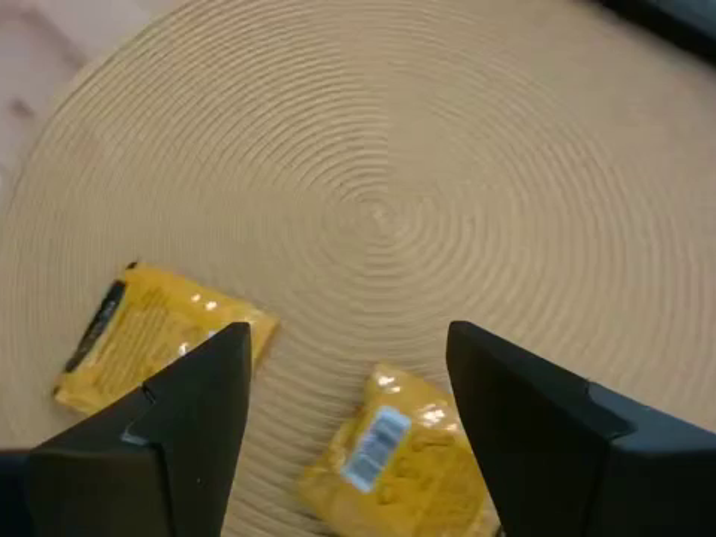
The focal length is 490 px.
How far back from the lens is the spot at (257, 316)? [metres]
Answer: 0.203 m
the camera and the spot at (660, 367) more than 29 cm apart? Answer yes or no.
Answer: No
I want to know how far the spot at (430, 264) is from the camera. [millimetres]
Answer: 221 mm
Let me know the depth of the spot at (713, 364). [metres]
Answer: 0.208 m
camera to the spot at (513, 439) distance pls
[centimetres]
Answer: 8.2 cm
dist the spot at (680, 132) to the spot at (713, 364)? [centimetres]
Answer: 11.9 cm
